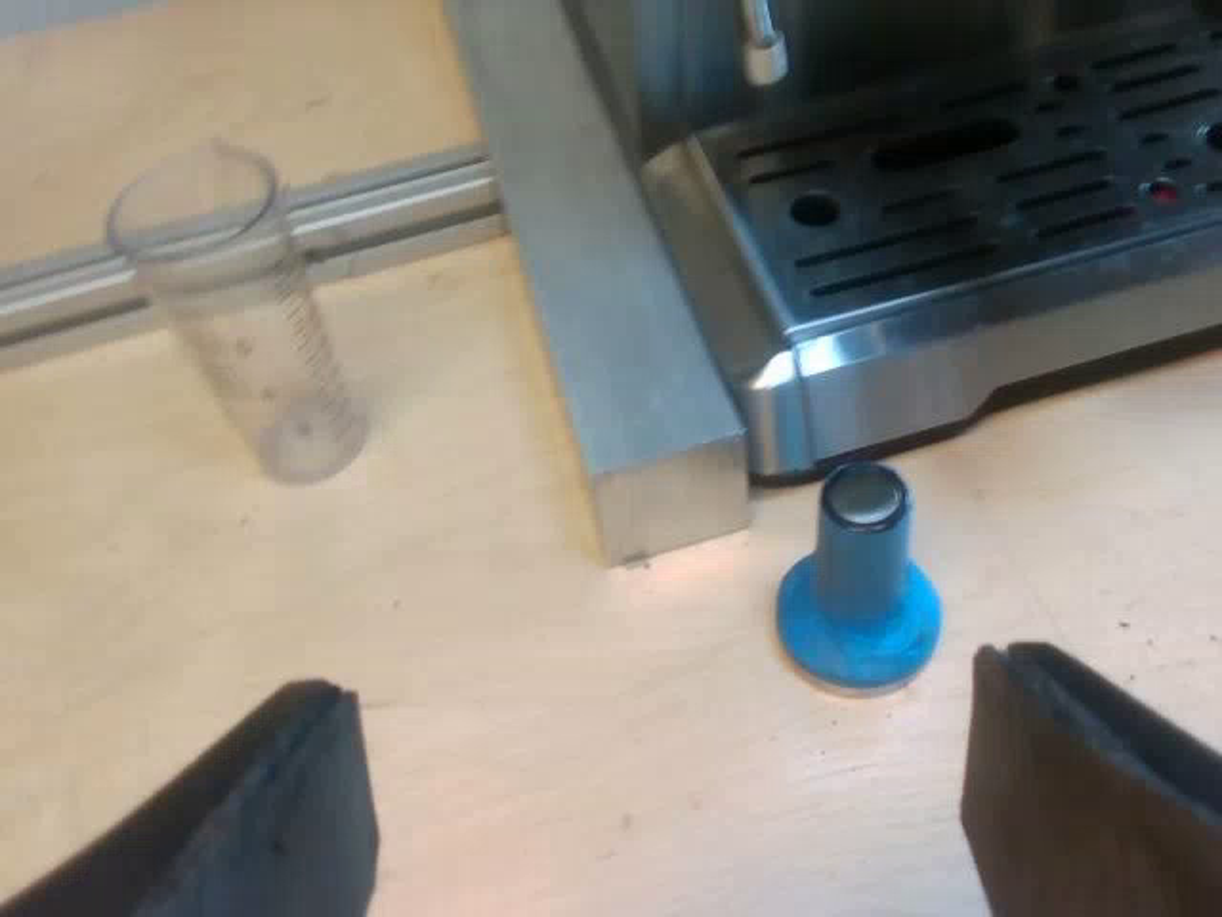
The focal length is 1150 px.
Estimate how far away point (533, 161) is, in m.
0.45
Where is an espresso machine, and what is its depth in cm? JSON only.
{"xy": [993, 211], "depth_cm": 39.3}
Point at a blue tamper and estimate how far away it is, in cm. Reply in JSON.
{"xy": [860, 583], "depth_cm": 32.6}
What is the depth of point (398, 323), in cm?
47.9
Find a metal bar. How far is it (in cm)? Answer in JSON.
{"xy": [611, 325], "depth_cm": 39.0}
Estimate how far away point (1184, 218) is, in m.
0.38
